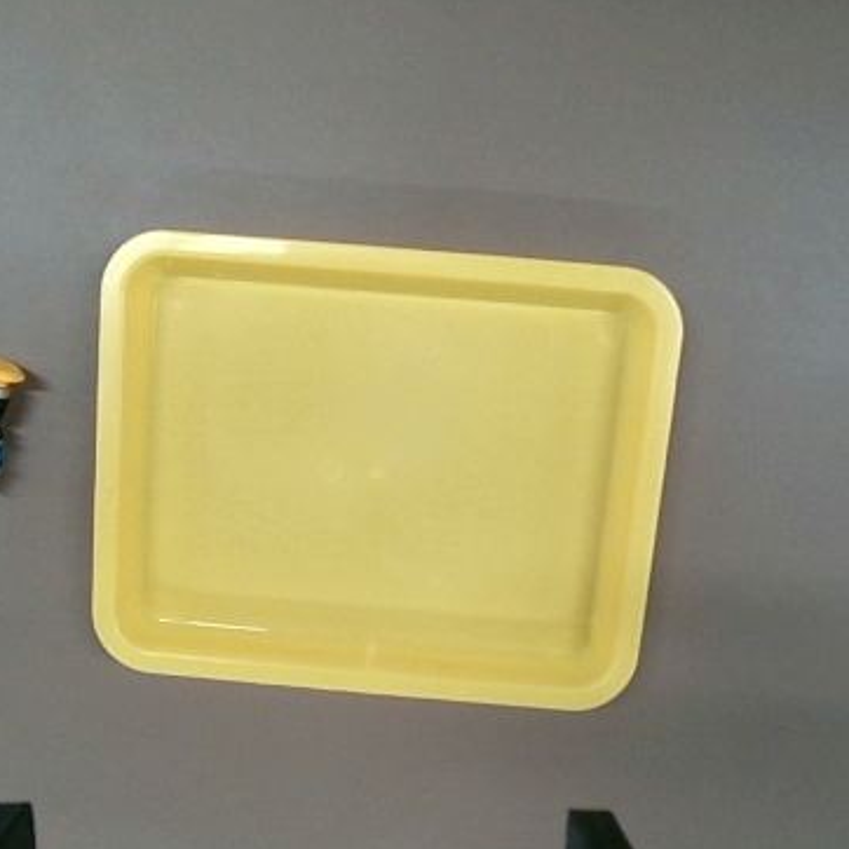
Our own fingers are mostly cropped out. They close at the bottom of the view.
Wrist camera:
gripper tip distance to the yellow tray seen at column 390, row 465 (centimeters) ... 40.8
